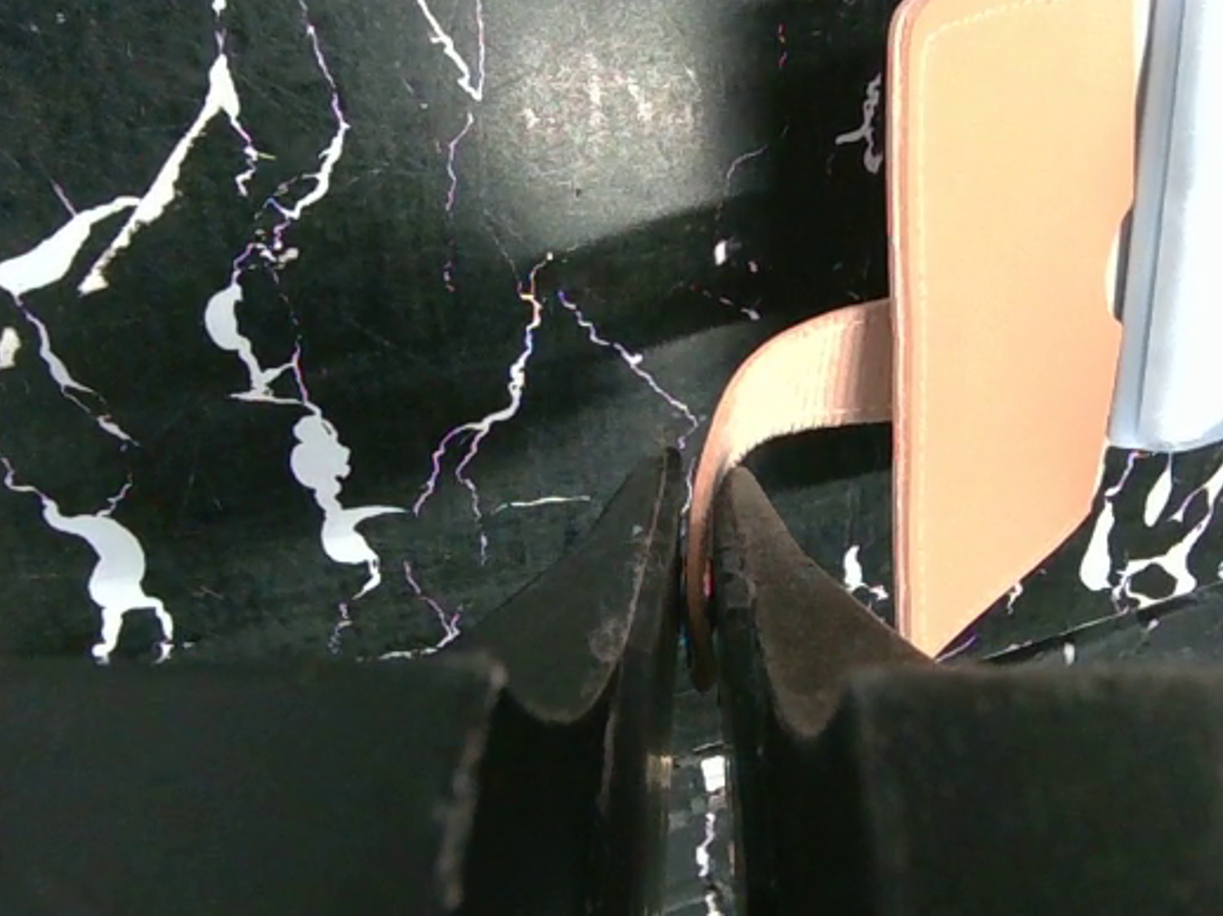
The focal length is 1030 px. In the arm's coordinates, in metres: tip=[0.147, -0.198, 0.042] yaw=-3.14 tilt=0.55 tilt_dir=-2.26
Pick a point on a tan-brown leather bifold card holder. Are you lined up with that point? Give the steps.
Tan-brown leather bifold card holder: pixel (976, 360)
Where the gripper would land: (635, 394)
Error right in the image ≈ 0.040 m
Error up in the image ≈ 0.017 m
Image right, in the arm's axes = (cos(yaw), sin(yaw)) = (cos(-3.14), sin(-3.14)) = (-1.000, -0.002)
Image up, in the arm's axes = (-sin(yaw), cos(yaw)) = (0.002, -1.000)
Move = error right × image right + error up × image up = 0.040 × (-1.000, -0.002) + 0.017 × (0.002, -1.000) = (-0.040, -0.017) m
New position = tip + move = (0.147, -0.198) + (-0.040, -0.017) = (0.107, -0.215) m
Length of the move = √((-0.040)² + (-0.017)²) = 0.043 m
Lined up (within 0.02 m)? 0.043 ≥ 0.02, so no
